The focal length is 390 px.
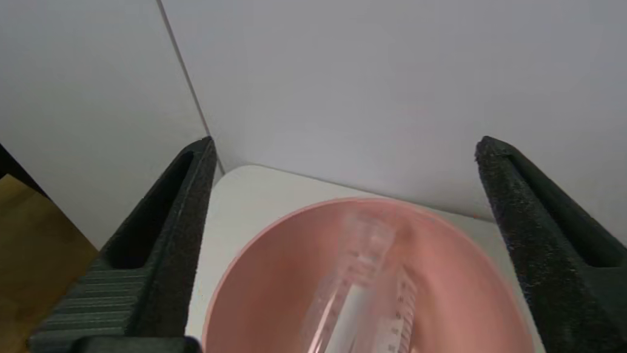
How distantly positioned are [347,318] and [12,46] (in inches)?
16.15

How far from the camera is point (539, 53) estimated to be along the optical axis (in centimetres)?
20.2

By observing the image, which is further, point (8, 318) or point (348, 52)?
point (8, 318)

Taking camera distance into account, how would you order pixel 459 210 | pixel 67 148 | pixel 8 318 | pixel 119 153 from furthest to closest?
pixel 8 318 → pixel 67 148 → pixel 119 153 → pixel 459 210

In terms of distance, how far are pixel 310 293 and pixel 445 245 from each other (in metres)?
0.092

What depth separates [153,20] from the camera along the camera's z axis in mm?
286

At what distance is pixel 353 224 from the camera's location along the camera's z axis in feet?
0.804

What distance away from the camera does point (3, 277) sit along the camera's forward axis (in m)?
1.238

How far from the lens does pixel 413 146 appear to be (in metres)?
0.283

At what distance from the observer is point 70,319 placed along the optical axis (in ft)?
0.215

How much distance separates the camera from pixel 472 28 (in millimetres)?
206

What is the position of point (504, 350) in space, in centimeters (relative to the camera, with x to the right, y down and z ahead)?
(8.9, 8.1, 18.3)

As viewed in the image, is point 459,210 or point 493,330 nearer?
point 493,330

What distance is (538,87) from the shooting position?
0.710 ft

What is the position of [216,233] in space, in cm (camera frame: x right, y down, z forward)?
(-8.1, 4.7, 33.1)

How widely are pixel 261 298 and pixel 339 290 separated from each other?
0.053 metres

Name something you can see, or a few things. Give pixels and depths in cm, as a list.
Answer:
- pink bowl (270, 285): 23.7 cm

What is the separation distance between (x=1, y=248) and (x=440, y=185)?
155.6cm
